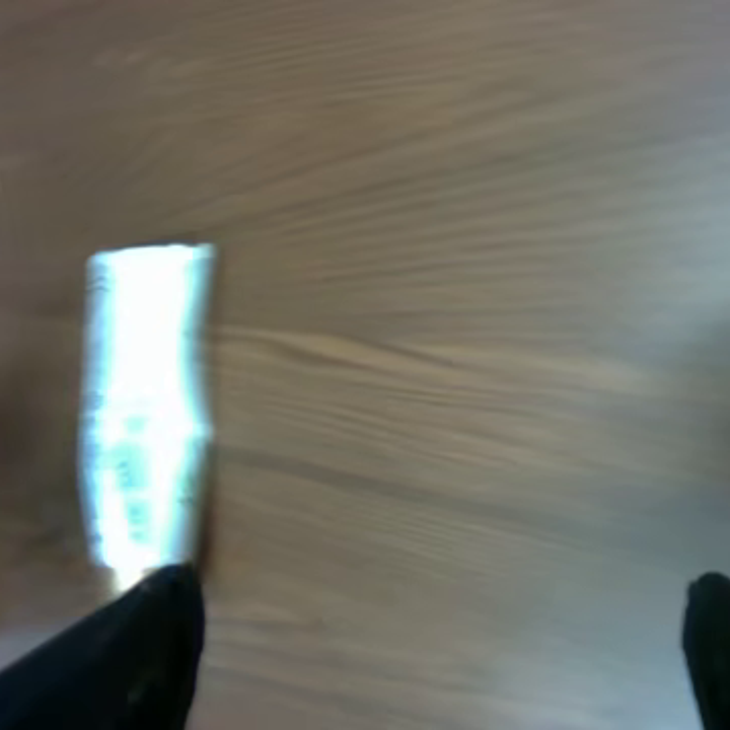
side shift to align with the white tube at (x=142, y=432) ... left by 17.9 cm
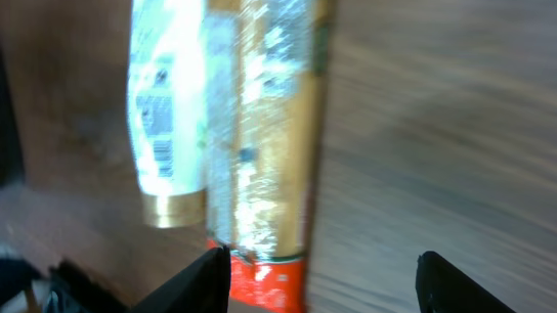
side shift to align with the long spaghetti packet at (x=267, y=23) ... left by 3.3 cm
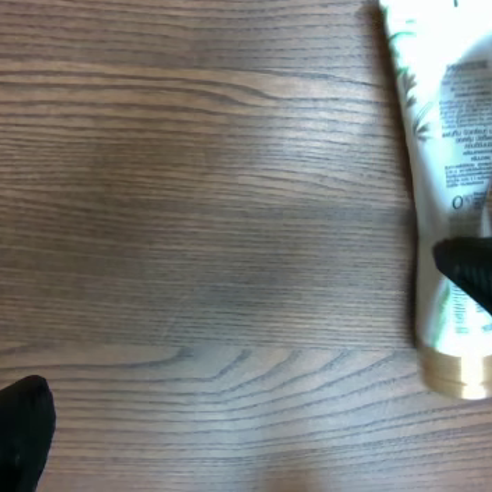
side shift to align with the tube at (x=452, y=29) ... right by 8.2 cm
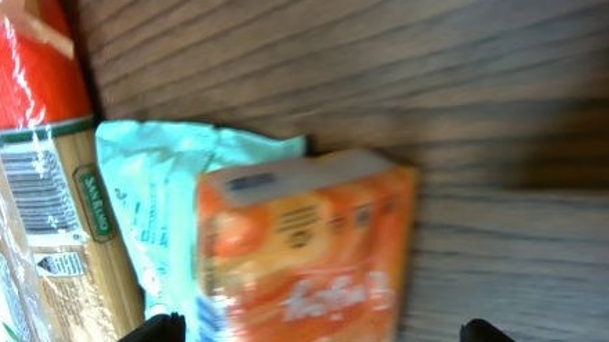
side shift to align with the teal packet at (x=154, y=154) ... left by 5.6 cm
